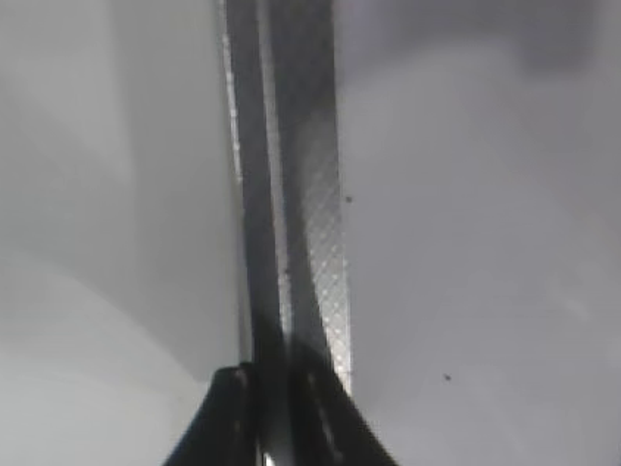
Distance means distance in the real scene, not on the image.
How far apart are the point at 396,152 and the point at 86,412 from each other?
3.47 inches

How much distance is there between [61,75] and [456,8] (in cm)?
7.9

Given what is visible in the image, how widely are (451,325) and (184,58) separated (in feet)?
0.279

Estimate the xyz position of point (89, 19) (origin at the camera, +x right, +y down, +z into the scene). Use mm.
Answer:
(-41, -39, 132)

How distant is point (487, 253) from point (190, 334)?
2.72 inches

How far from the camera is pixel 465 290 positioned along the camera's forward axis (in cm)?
16.8

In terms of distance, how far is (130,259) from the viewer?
0.149 m

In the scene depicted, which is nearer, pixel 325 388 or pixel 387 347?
pixel 325 388

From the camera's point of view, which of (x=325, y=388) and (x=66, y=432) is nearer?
(x=325, y=388)

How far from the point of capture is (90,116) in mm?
138

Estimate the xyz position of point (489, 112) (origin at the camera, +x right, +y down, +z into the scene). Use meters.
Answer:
(0.038, -0.025, 0.156)

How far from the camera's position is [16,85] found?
0.440 feet

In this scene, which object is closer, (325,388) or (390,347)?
(325,388)

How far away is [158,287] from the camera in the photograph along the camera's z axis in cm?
15.2

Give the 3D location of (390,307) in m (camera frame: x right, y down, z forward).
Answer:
(0.018, 0.017, 0.165)

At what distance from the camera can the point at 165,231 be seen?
0.152 metres

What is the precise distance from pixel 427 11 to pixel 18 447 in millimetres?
127

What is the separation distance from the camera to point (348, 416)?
9.8cm

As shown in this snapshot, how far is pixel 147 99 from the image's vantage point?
14.3 centimetres

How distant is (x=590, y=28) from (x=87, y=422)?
136mm

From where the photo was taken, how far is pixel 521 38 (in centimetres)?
15.2
